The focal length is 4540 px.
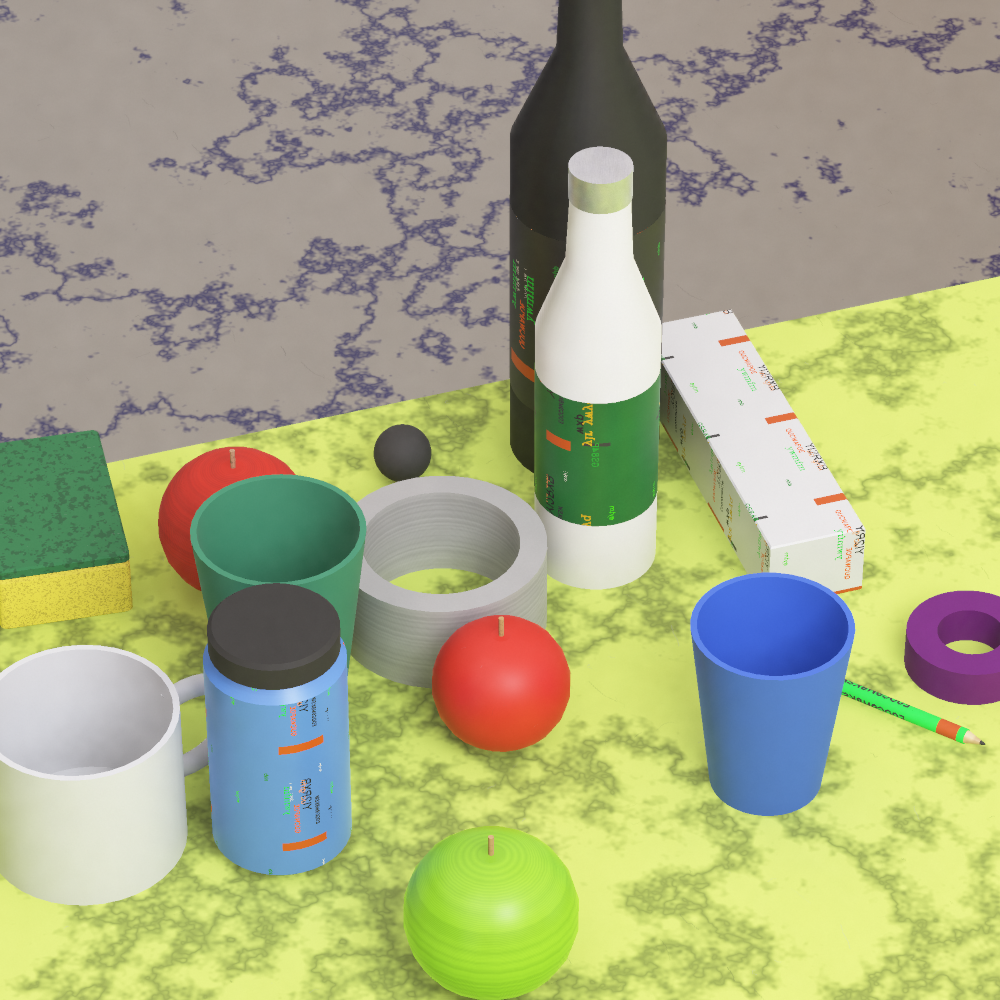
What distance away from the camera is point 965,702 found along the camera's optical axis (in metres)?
2.149

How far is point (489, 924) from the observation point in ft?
6.406

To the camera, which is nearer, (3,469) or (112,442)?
(3,469)

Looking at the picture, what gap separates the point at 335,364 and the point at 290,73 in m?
0.428

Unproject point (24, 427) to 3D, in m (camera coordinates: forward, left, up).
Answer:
(3.644, 0.382, 0.058)

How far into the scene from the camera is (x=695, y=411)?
88.99 inches

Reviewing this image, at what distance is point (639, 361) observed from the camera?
84.08 inches

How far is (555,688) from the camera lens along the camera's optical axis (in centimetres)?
209.6

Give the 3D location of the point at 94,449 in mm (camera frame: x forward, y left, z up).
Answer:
(2240, 200, 25)

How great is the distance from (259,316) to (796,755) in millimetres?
1749

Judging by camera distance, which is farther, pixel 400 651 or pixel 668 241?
pixel 668 241

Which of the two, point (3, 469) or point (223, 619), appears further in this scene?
point (3, 469)

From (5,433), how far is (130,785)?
165.5cm

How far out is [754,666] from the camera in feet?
6.903

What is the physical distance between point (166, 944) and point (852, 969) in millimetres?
306

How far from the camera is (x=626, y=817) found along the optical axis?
2090 mm

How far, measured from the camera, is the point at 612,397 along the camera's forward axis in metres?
2.141
